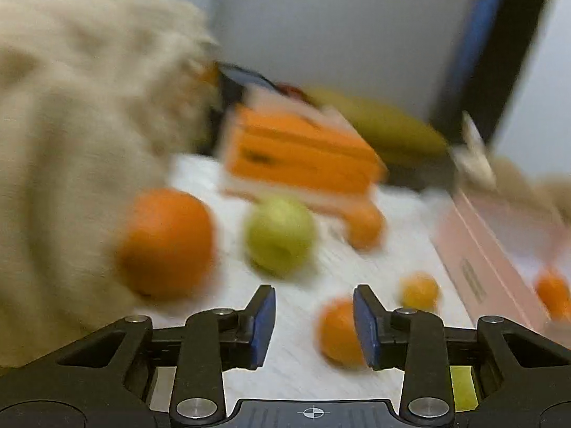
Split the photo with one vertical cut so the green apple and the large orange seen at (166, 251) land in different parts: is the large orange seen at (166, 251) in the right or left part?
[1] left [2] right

1

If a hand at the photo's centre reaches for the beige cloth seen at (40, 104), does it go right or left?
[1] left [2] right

1

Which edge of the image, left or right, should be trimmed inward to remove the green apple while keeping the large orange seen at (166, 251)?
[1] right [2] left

1

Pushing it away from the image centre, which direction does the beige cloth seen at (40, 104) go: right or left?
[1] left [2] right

1

